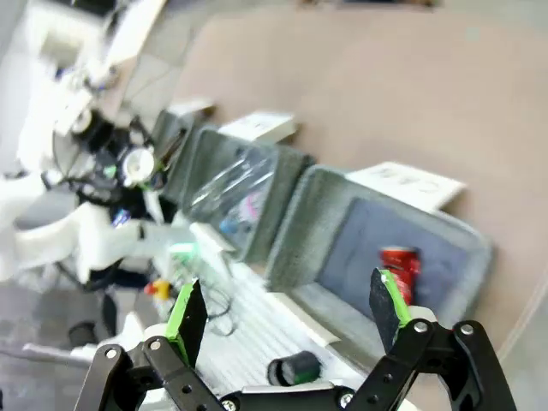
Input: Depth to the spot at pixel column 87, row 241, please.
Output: Roughly 0.813 m.
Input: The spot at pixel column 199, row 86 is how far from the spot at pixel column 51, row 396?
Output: Roughly 3.275 m.
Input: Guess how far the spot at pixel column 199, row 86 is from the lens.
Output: Roughly 0.945 m.
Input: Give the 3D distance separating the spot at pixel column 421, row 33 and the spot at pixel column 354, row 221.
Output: Roughly 0.354 m.
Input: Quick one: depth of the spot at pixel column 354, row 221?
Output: Roughly 0.494 m.
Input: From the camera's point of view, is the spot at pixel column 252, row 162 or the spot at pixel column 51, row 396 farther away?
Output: The spot at pixel column 51, row 396.
